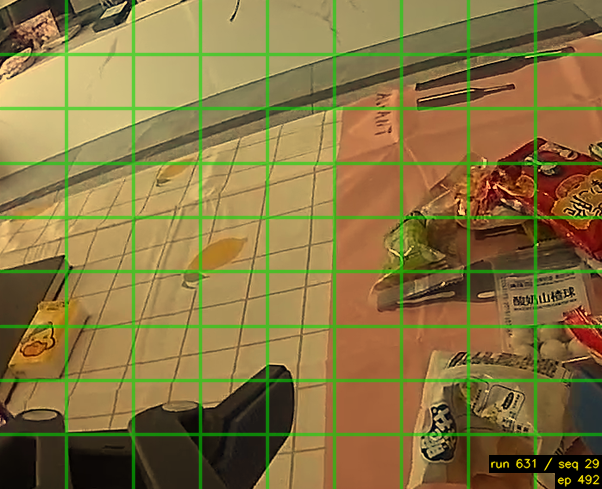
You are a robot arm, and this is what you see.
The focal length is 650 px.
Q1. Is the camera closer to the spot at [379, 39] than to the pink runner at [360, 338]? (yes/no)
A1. no

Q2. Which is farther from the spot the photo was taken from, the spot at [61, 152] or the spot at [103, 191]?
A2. The spot at [61, 152], it's more distant.

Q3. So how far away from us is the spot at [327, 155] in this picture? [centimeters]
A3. Looks like 61.1 cm.

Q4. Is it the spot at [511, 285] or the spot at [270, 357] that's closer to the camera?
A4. Looks like the spot at [511, 285].

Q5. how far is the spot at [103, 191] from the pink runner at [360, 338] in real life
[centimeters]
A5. The distance is about 43.3 cm.

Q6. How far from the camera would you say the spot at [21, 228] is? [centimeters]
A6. About 74.1 cm from the camera.

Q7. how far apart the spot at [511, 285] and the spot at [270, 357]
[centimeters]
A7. approx 17.1 cm

